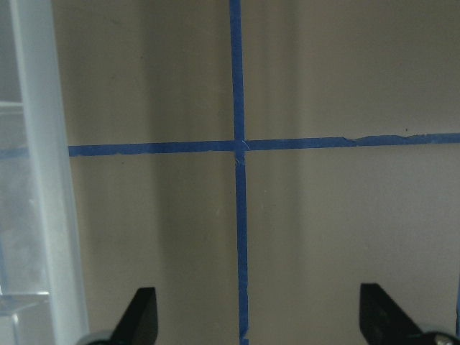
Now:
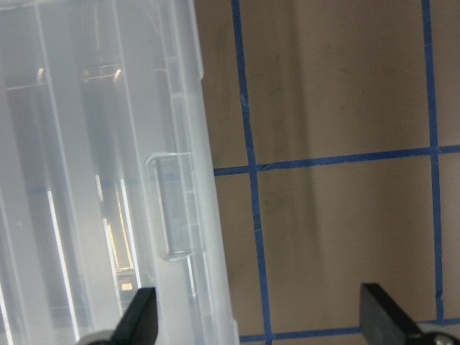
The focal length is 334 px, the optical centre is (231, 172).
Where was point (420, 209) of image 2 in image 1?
[220, 222]
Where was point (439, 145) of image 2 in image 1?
[246, 139]
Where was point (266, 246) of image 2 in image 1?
[9, 262]
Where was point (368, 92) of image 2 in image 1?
[149, 57]
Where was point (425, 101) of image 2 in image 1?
[229, 77]
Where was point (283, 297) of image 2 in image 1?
[36, 331]
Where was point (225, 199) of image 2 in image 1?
out of view
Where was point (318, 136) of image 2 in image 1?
[78, 115]
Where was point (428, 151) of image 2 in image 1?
[231, 145]
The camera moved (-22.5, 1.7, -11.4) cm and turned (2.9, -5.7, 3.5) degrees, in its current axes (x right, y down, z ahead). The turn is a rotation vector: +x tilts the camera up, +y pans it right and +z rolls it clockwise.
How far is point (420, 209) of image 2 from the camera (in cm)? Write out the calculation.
Same point in image 1: (220, 222)
Lens distortion: small
Corrected for the turn = (220, 222) rotated by (-2.9, 5.7, -3.5) degrees = (257, 239)
Parallax in x = 257 - 420 = -163 px
Pixels from centre = 257 - 231 = 26 px
Depth = (focal length * move right - pixels from centre * move ahead) / parallax = (334 * (-22.5) - 26 * (-11.4)) / (-163) = (-7515 - (-296.4)) / (-163) = -7218.6 / (-163) = 44.3 cm
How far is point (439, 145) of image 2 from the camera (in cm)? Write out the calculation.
Same point in image 1: (246, 139)
Lens distortion: small
Corrected for the turn = (246, 139) rotated by (-2.9, 5.7, -3.5) degrees = (278, 154)
Parallax in x = 278 - 439 = -161 px
Pixels from centre = 278 - 231 = 47 px
Depth = (focal length * move right - pixels from centre * move ahead) / parallax = (334 * (-22.5) - 47 * (-11.4)) / (-161) = (-7515 - (-535.8)) / (-161) = -6979.2 / (-161) = 43.3 cm
